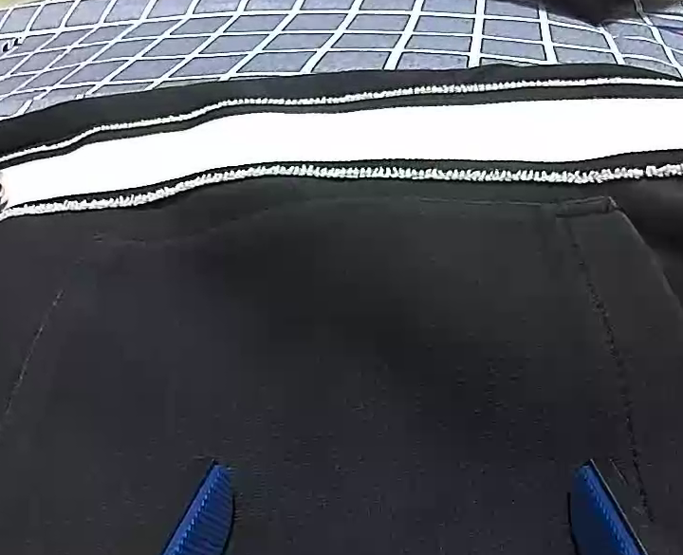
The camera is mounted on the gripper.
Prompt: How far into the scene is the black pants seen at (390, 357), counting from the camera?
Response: about 130 mm

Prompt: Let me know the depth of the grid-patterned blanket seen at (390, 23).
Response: about 351 mm

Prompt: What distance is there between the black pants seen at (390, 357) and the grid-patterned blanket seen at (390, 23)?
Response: about 287 mm

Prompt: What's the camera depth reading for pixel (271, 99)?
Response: about 213 mm

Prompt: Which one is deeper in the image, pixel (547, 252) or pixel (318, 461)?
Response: pixel (547, 252)

